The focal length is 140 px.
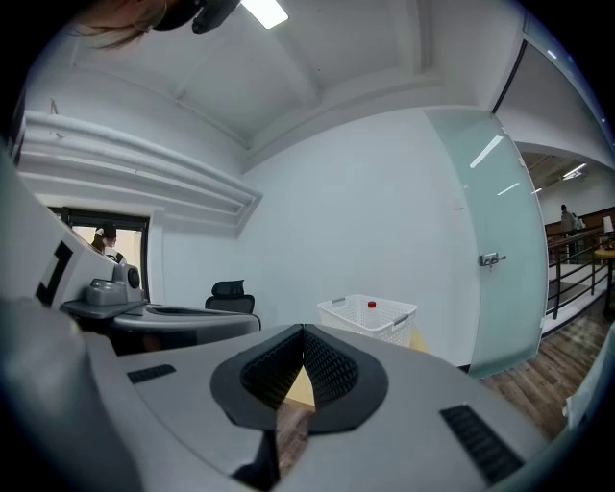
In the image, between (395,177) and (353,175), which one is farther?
(353,175)

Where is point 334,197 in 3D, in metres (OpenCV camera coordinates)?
(0.299, -0.517, 1.289)

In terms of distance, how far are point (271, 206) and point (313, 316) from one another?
1301 millimetres

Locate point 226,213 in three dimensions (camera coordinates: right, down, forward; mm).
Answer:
(-1037, -533, 1814)

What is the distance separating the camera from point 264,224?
169.2cm

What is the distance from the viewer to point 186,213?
1.346 meters

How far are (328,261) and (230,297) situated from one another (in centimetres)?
97.4

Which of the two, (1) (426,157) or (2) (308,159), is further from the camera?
(2) (308,159)

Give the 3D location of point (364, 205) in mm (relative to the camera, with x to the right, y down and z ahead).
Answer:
(531, -410, 1161)

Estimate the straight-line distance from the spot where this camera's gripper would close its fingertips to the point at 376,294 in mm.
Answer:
1198

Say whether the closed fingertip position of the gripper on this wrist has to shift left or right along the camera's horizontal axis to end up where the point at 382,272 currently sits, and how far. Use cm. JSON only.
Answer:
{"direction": "right", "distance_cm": 65.1}

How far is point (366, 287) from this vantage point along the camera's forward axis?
1137 mm

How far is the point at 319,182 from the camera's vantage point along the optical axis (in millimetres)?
1367

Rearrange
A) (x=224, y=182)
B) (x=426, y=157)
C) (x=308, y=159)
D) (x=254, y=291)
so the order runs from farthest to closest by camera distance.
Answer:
(x=254, y=291), (x=308, y=159), (x=224, y=182), (x=426, y=157)

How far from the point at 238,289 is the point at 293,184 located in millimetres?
1229

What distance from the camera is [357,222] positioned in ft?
3.896

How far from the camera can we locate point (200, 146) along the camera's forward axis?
1.412m

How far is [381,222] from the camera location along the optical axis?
1.093 meters

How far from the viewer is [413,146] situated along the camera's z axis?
93.7 centimetres

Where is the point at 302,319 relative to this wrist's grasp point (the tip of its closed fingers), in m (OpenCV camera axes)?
(0.002, 0.627, 1.309)

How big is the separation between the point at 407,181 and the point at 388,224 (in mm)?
414

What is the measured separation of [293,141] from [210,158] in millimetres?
1123

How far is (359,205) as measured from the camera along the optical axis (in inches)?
46.49

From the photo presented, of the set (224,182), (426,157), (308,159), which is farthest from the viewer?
(308,159)

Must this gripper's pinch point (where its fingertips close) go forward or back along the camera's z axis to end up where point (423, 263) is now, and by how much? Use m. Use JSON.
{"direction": "forward", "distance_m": 0.826}

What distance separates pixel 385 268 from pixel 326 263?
51.2 cm

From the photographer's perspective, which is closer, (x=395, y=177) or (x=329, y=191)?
(x=395, y=177)
